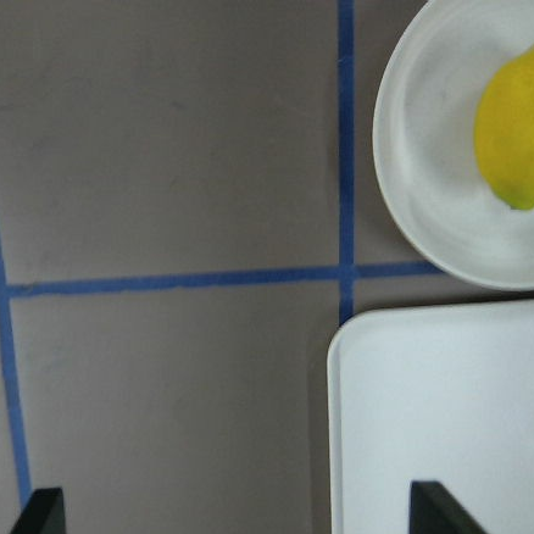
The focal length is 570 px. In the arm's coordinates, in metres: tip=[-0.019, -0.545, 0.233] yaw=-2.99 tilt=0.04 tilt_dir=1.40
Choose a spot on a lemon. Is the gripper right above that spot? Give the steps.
Lemon: pixel (526, 133)
Where the gripper would land: (214, 323)
Gap right in the picture ~ 0.170 m
Gap up in the picture ~ 0.116 m
Picture right, in the arm's axes = (cos(yaw), sin(yaw)) = (cos(-2.99), sin(-2.99)) = (-0.989, -0.151)
Picture up, in the arm's axes = (-sin(yaw), cos(yaw)) = (0.151, -0.989)
Move = gap right * picture right + gap up * picture up = 0.170 * (-0.989, -0.151) + 0.116 * (0.151, -0.989) = (-0.151, -0.140) m
New position = tip + move = (-0.019, -0.545) + (-0.151, -0.140) = (-0.170, -0.685) m
Length of the move = sqrt((-0.151)**2 + (-0.140)**2) = 0.206 m
Lined up (within 0.02 m)? 0.206 >= 0.02, so no
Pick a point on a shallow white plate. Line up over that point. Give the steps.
Shallow white plate: pixel (459, 42)
Where the gripper would land: (214, 323)
Gap right in the picture ~ 0.153 m
Gap up in the picture ~ 0.177 m
Picture right, in the arm's axes = (cos(yaw), sin(yaw)) = (cos(-2.99), sin(-2.99)) = (-0.989, -0.151)
Picture up, in the arm's axes = (-sin(yaw), cos(yaw)) = (0.151, -0.989)
Move = gap right * picture right + gap up * picture up = 0.153 * (-0.989, -0.151) + 0.177 * (0.151, -0.989) = (-0.125, -0.198) m
New position = tip + move = (-0.019, -0.545) + (-0.125, -0.198) = (-0.144, -0.743) m
Length of the move = sqrt((-0.125)**2 + (-0.198)**2) = 0.234 m
Already lined up (within 0.02 m)? 0.234 >= 0.02, so no
